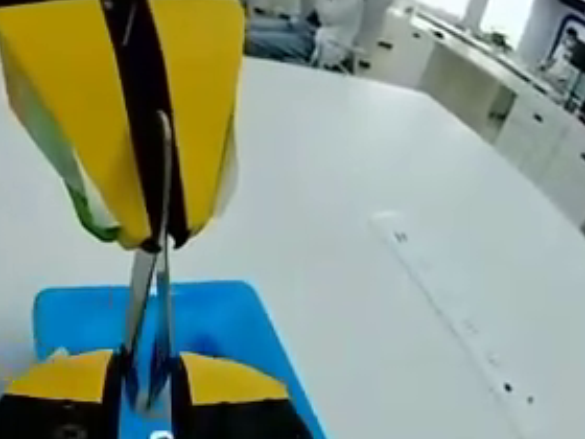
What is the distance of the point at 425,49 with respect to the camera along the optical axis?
2.91m

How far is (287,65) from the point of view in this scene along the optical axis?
82.5 cm

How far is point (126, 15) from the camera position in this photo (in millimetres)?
84

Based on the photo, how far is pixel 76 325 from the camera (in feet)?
0.67

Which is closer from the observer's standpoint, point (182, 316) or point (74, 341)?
point (74, 341)

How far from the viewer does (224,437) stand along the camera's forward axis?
0.258ft

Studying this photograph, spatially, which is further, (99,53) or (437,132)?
(437,132)

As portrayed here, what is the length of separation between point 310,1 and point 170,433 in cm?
250.5

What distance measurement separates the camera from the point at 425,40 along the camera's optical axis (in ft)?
9.53

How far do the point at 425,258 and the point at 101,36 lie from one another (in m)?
0.44

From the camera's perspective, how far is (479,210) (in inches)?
24.88

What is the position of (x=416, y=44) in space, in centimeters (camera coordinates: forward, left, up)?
(297.9, -97.4, 119.6)

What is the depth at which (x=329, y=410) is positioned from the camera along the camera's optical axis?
10.68 inches

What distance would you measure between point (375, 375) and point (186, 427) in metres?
0.25

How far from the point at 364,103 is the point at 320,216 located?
1.453 ft

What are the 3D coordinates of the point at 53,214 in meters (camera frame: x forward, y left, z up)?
(0.295, 0.176, 0.001)

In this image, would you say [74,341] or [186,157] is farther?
[74,341]

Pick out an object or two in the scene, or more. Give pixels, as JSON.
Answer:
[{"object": "tweezers", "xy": [147, 295]}]
